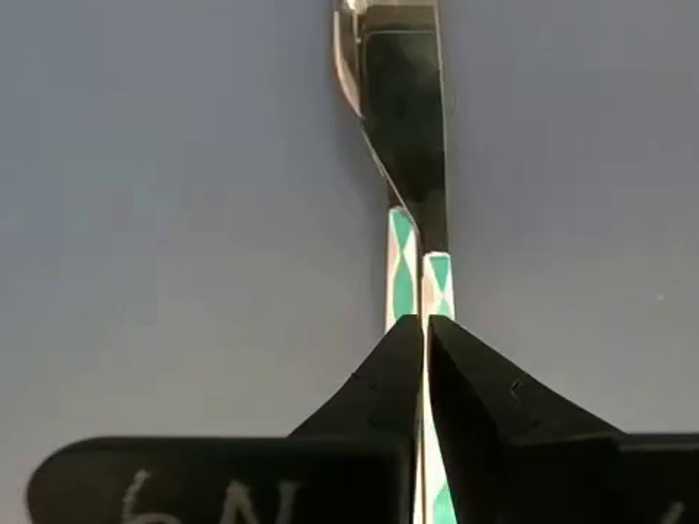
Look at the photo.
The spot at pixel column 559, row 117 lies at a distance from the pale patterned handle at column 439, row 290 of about 5.1 cm.
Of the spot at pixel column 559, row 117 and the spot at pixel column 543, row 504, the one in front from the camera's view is the spot at pixel column 543, row 504.
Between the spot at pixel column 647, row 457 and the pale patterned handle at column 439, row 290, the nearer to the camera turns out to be the spot at pixel column 647, row 457.
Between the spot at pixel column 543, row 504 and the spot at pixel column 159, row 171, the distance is 12.8 cm.
